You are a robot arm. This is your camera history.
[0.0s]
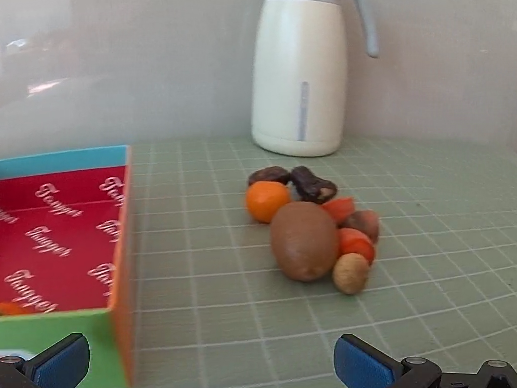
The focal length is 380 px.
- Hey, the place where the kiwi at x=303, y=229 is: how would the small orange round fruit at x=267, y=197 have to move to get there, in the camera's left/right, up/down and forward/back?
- right: 1.5cm; down: 2.9cm; back: 6.6cm
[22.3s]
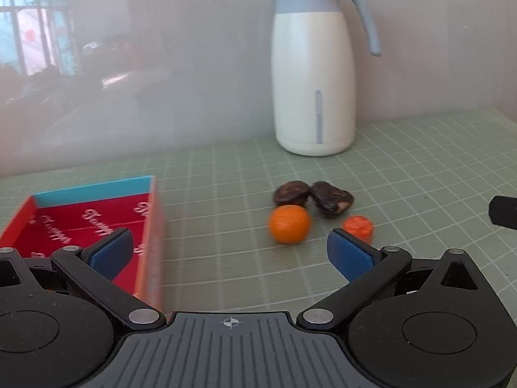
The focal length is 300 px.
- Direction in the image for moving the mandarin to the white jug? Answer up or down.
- up
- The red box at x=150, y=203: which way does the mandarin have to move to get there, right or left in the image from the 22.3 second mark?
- left
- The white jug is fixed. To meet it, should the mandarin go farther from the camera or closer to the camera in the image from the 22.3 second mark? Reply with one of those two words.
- farther
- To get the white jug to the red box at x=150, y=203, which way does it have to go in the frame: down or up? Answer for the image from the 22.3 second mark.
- down
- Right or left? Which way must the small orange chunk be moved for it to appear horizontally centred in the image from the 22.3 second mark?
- left
